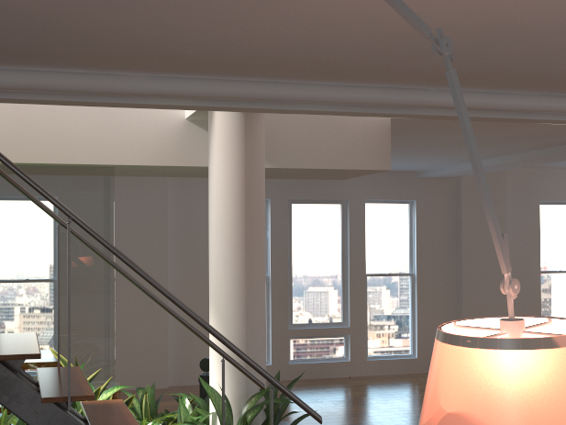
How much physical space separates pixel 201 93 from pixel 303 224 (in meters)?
7.84

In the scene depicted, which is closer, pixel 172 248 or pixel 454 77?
pixel 454 77

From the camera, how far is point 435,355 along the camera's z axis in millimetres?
1251

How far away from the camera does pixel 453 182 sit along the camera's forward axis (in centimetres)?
1129

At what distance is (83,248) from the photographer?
522 centimetres

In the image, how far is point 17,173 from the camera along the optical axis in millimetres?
2967

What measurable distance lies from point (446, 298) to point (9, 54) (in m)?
9.38

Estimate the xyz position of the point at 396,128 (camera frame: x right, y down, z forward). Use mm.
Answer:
(936, -697, 6807)

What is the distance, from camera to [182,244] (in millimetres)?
10070

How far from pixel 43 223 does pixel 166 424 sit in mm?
1578

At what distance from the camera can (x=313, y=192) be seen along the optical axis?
10.6 m

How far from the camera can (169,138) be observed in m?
5.27

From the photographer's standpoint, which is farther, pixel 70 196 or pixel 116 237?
pixel 116 237

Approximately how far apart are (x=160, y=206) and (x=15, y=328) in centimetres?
489

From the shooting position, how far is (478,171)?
119 centimetres

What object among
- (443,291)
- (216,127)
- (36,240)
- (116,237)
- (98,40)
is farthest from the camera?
(443,291)

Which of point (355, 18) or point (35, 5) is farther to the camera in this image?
point (355, 18)

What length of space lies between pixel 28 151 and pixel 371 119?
2.34m

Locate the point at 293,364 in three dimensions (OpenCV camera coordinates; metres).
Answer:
(0.13, 1.96, 10.46)

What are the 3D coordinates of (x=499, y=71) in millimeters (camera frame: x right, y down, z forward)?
(744, -487, 2865)

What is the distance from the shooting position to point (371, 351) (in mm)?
10906

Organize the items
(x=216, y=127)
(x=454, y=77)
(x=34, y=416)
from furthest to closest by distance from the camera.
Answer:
(x=216, y=127), (x=34, y=416), (x=454, y=77)

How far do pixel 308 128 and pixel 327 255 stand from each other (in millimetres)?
5316
